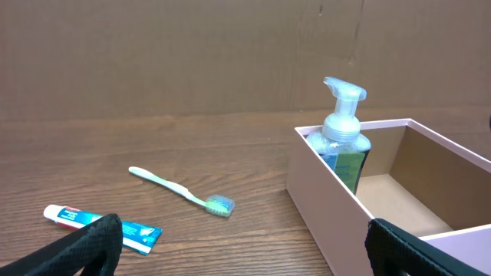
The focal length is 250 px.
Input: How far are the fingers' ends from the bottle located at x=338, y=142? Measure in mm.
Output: Roughly 230 millimeters.
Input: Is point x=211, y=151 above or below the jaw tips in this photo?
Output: Above.
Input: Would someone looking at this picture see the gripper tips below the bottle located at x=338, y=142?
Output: Yes.
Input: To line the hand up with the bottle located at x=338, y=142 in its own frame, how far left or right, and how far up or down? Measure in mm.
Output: Right by 110 millimeters; down by 61 millimeters.
